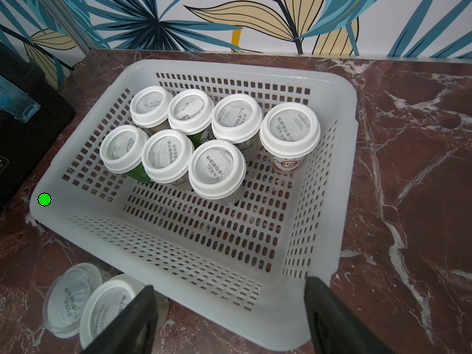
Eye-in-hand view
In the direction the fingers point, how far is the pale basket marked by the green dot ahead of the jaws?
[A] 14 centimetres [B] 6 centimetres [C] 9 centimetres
[A]
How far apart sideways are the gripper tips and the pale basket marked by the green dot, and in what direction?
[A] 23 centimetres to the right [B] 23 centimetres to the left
[B]
